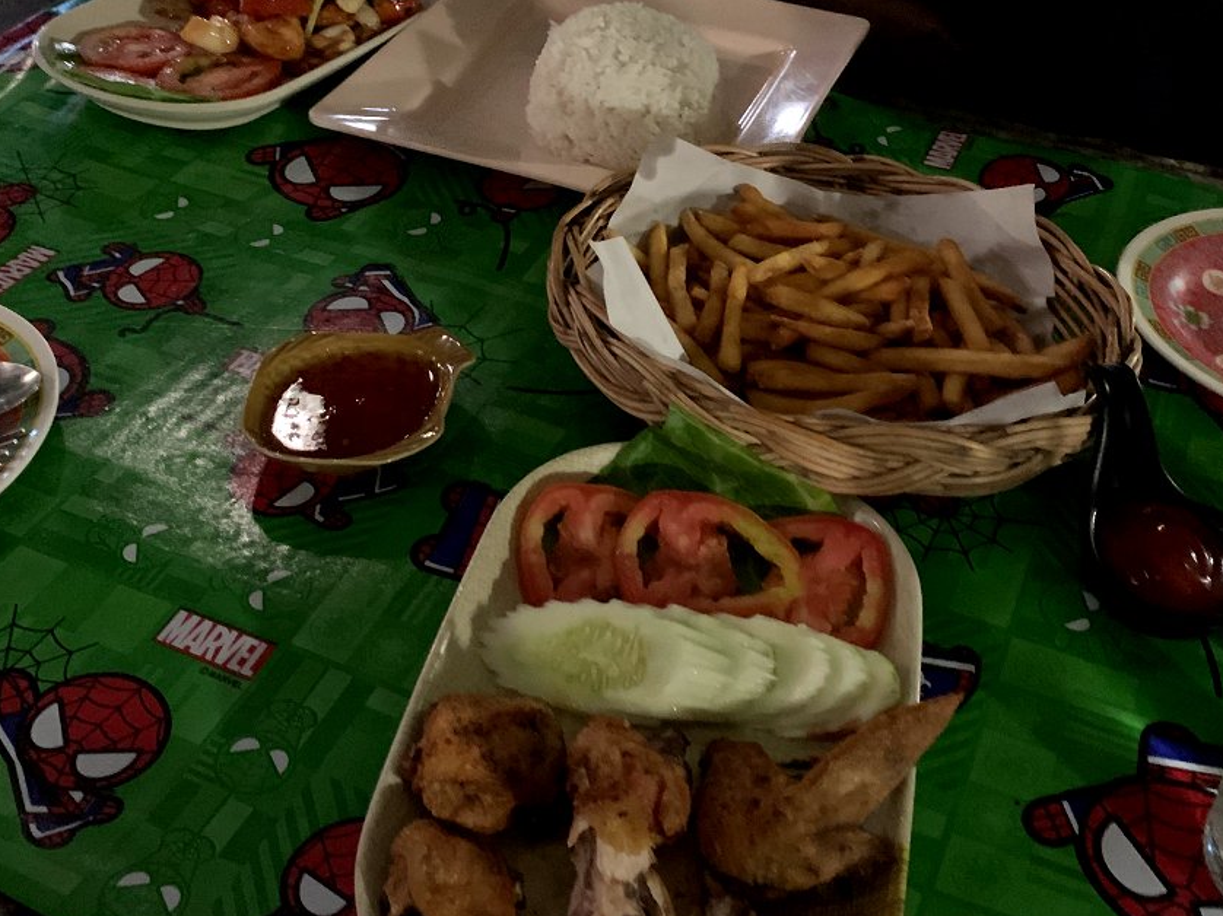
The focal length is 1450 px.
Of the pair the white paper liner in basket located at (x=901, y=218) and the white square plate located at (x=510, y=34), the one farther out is the white square plate.
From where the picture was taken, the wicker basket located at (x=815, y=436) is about 55 cm away.
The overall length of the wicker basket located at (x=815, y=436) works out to 22 cm.
